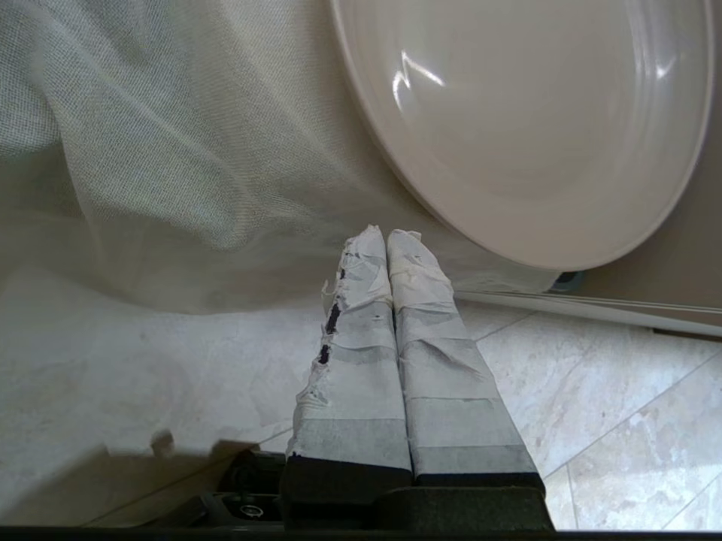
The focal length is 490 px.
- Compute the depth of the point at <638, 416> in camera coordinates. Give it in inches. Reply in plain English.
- The depth is 43.8 inches.
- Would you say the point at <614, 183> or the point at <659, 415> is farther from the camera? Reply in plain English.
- The point at <659, 415> is more distant.
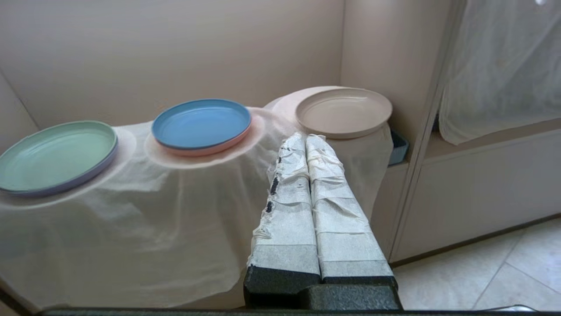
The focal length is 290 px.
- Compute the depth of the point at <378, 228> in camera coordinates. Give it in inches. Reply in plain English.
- The depth is 27.7 inches.
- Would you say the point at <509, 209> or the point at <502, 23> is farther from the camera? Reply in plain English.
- The point at <509, 209> is more distant.
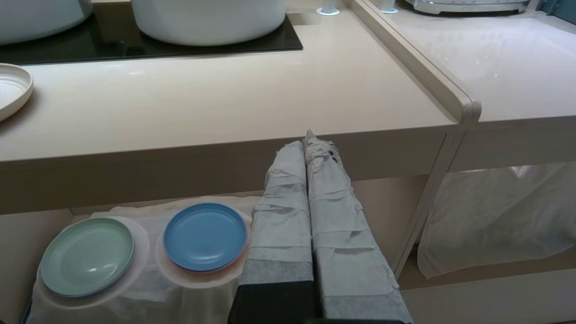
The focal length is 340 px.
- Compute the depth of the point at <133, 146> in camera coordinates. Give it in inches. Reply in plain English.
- The depth is 16.3 inches.
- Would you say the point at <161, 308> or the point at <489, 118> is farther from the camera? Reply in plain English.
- The point at <161, 308> is more distant.
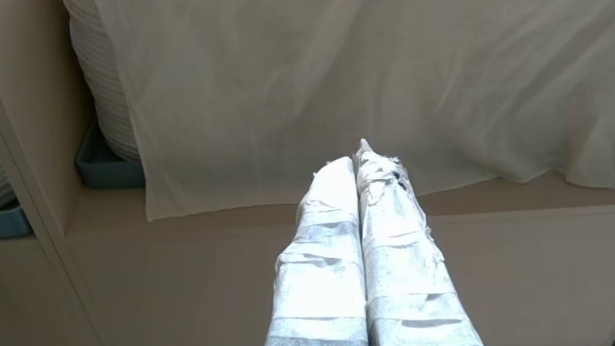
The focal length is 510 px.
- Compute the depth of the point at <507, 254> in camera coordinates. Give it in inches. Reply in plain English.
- The depth is 27.3 inches.
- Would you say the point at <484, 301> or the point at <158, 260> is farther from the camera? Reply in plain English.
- The point at <484, 301> is more distant.
